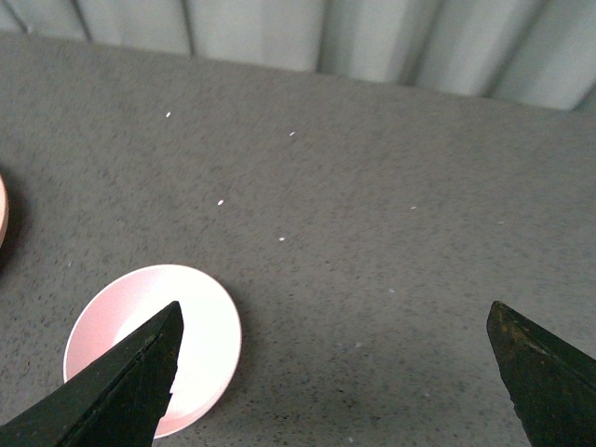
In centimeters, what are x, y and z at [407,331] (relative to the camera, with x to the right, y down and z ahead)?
(9.4, 8.9, 31.8)

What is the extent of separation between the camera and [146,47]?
0.498 meters

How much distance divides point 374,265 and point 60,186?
327mm

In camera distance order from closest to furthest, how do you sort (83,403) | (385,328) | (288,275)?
(83,403) → (385,328) → (288,275)

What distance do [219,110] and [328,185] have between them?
0.167m

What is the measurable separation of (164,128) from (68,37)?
22.8 cm

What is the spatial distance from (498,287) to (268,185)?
0.244 metres

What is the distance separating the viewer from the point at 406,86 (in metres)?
0.491

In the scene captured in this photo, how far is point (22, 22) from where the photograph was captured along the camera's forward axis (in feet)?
1.606

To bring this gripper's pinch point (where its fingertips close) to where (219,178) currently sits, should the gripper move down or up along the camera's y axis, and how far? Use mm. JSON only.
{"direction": "up", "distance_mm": 75}

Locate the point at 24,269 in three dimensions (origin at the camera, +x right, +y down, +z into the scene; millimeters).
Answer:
(-247, 37, 331)

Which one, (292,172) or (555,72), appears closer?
(292,172)

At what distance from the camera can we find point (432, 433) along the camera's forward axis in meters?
0.280

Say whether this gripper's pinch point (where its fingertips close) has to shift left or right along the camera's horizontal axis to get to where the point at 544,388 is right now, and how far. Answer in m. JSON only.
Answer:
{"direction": "right", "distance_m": 0.045}

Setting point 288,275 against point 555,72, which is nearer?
point 288,275

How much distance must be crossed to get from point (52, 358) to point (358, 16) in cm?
47.2

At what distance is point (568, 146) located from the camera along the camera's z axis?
1.467ft

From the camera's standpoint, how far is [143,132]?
16.60 inches

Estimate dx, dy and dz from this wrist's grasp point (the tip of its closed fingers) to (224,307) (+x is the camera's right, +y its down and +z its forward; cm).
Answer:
(-6.4, 3.8, 18.3)

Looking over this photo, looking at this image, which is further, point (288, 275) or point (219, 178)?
point (219, 178)

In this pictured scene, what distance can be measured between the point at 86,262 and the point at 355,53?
401 millimetres

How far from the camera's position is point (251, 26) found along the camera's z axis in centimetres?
46.1

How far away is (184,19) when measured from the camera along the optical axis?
0.473m

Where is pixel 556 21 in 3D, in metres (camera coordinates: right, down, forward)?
(0.312, -0.250, 0.446)

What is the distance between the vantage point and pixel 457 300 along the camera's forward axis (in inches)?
13.18

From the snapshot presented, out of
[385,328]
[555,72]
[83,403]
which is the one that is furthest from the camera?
[555,72]

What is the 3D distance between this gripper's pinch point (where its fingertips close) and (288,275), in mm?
240
